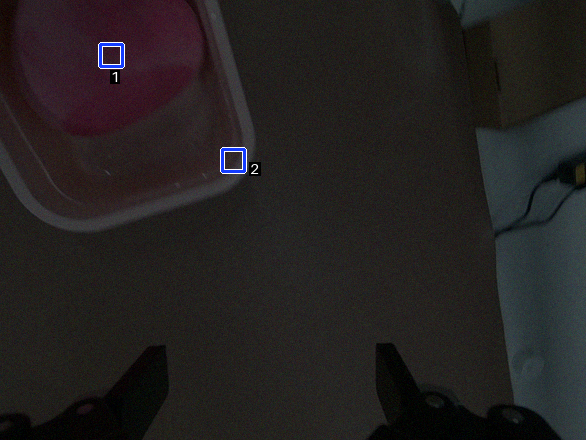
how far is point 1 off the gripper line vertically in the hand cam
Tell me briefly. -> It's 19.6 cm up.
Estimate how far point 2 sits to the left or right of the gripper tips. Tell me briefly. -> Just about 5.4 cm left.
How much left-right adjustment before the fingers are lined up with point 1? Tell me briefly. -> 16.2 cm left to line up with point 1.
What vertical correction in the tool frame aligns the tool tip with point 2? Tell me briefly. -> Nudge it 9.9 cm up.
